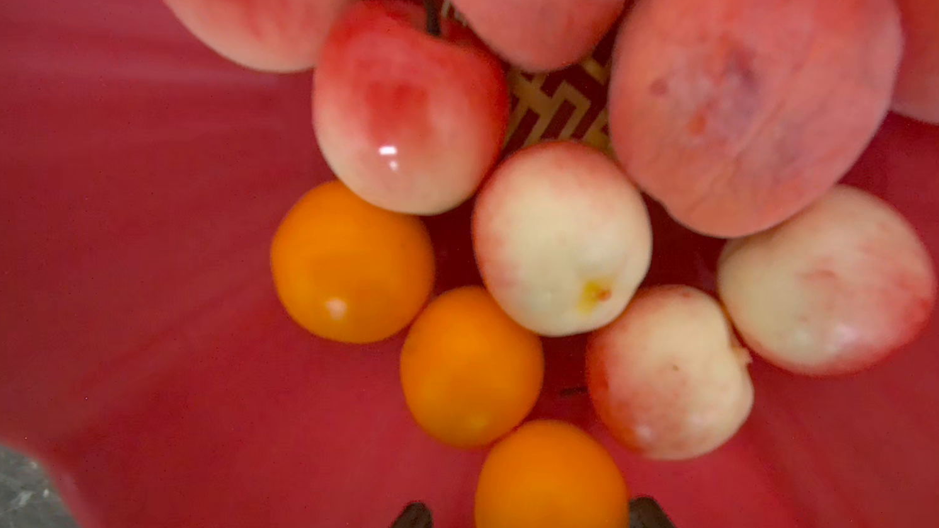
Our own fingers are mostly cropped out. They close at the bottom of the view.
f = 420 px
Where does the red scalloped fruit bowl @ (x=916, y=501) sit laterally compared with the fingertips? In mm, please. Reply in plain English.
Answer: The TCP must translate sideways to align with the red scalloped fruit bowl @ (x=916, y=501), by 76 mm to the right.
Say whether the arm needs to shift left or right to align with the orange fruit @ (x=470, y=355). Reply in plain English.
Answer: Relative to the gripper, the orange fruit @ (x=470, y=355) is on the left.
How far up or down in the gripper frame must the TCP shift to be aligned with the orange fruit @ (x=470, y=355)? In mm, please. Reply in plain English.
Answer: Viewed through the wrist-mounted camera, the orange fruit @ (x=470, y=355) is displaced vertically from the gripper's boresight by 37 mm up.
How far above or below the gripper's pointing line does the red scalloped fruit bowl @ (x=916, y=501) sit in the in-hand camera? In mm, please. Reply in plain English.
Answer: The gripper's vertical error to the red scalloped fruit bowl @ (x=916, y=501), expressed in its own frame, is 14 mm up.
